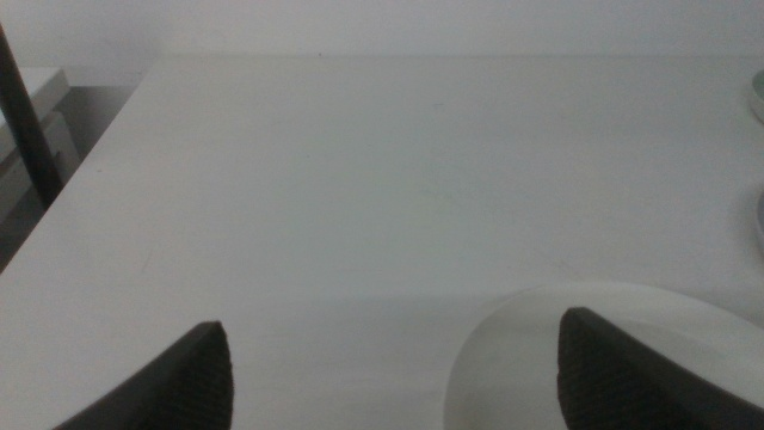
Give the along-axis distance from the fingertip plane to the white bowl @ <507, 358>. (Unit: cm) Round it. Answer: About 13 cm along the axis.
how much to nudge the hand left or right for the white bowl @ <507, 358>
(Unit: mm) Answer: It comes to 61 mm right.
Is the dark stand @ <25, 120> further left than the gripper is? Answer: Yep.
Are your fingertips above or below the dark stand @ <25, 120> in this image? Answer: In the image, the fingertips are below the dark stand @ <25, 120>.
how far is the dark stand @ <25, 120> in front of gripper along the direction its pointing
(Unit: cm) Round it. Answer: 28 cm or so.
